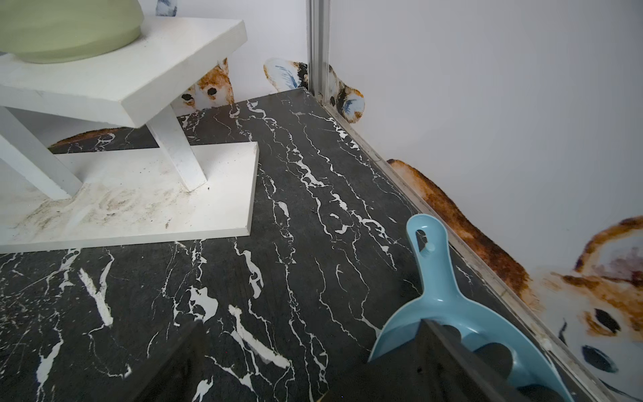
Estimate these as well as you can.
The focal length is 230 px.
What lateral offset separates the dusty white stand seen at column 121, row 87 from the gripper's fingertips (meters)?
left by 0.113 meters

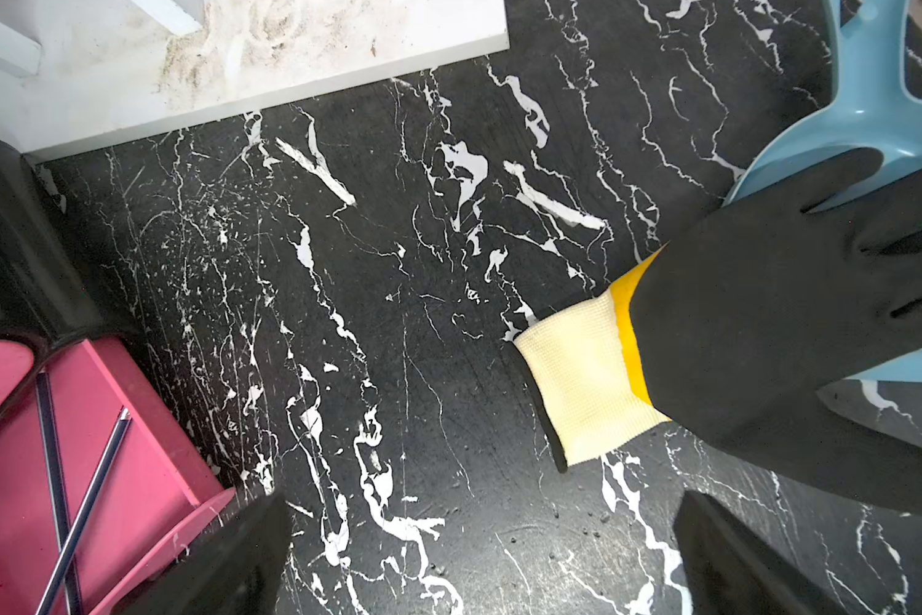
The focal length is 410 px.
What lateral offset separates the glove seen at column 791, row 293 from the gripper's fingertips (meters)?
right by 0.150 meters

